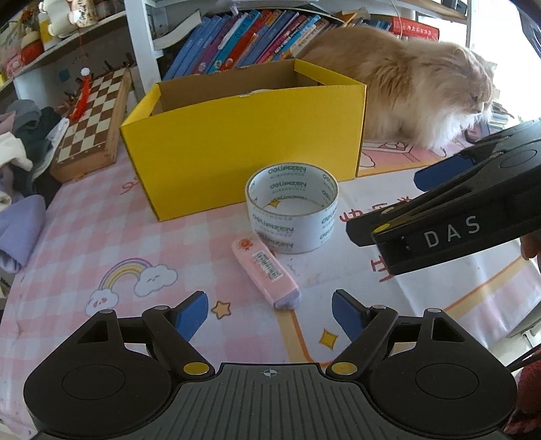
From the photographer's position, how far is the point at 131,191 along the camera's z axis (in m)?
0.31

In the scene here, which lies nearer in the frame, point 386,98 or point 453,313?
point 453,313

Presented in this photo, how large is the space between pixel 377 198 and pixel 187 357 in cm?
25.9

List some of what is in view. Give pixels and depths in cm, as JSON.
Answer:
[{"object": "yellow cardboard box", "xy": [237, 146], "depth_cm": 22.2}, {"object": "chessboard", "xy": [91, 115], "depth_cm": 37.2}, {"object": "pink checked mat", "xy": [85, 244], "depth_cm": 24.8}, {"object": "pink eraser-like stick", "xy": [265, 272], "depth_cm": 18.9}, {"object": "fluffy orange cat", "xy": [406, 85], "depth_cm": 28.4}]

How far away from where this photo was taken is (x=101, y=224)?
0.885 ft

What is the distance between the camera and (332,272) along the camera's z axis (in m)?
0.20

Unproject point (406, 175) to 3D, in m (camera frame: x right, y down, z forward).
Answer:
(0.179, -0.077, 0.294)

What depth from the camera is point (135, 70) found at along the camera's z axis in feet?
1.48

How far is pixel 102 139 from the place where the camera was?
0.35 m

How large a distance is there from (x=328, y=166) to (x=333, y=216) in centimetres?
8.1

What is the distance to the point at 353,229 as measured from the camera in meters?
0.14

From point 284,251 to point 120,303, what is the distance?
158 millimetres

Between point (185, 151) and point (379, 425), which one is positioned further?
point (185, 151)

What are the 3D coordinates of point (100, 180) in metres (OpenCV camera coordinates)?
(-0.289, -0.090, 0.349)

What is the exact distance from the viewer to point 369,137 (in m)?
0.36

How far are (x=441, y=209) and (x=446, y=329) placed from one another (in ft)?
0.15

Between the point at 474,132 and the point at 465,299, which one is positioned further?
the point at 474,132

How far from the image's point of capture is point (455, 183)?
0.08 meters
